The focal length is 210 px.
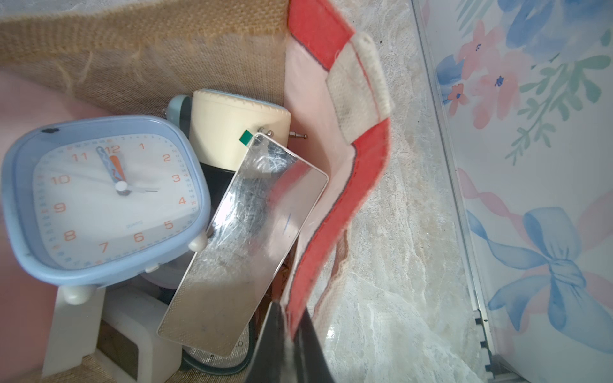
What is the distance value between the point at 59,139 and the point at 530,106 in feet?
1.492

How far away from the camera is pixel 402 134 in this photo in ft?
1.171

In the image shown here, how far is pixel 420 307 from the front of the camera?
0.314 m

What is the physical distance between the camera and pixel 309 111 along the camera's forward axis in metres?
0.163

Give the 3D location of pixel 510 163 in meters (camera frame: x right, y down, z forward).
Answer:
(0.296, -0.036, 0.296)

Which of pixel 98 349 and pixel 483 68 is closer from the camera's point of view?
pixel 98 349

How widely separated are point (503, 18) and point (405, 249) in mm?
316

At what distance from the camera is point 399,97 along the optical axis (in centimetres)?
36.8

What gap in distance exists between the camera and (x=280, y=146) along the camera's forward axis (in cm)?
15.8

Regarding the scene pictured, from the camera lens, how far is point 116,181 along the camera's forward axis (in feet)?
0.437

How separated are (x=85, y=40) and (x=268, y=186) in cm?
12.9

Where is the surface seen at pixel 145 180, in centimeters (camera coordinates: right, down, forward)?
(-9.8, -0.7, 14.0)

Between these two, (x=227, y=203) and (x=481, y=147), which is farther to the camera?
(x=481, y=147)

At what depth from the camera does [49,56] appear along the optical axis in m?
0.124

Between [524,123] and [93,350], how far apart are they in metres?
0.494

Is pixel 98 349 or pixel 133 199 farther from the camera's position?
pixel 98 349

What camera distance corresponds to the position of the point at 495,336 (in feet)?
1.122

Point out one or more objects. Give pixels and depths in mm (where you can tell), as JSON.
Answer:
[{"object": "cream cylindrical clock", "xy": [238, 122], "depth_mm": 165}, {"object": "mirror-faced rectangular clock", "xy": [245, 238]}]
